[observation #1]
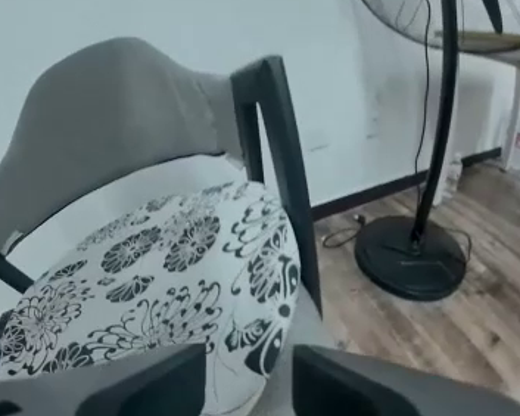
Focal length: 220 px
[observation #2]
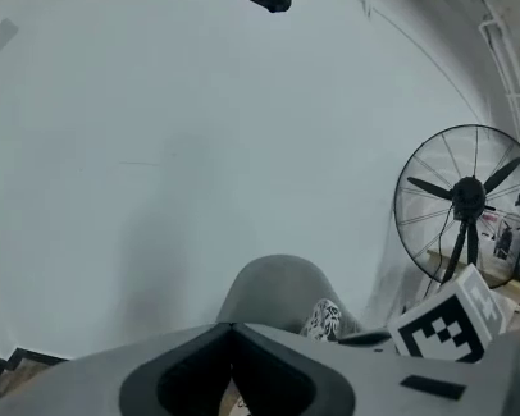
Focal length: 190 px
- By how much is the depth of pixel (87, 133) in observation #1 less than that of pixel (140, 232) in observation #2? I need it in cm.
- 26.1 cm.
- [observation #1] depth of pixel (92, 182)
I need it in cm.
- About 36.9 cm.
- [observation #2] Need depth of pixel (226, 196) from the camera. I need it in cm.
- About 70.6 cm.
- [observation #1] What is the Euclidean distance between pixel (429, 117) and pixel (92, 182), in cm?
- About 136.3 cm.
